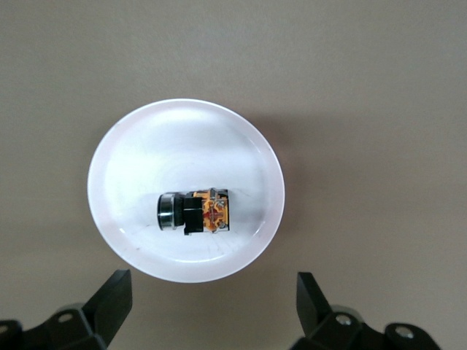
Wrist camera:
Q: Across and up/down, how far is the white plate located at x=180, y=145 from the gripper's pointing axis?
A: Go 0.040 m left and 0.076 m up.
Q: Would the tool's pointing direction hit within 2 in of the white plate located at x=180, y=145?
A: nope
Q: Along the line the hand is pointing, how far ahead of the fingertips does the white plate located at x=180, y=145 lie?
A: That'd be 0.115 m.
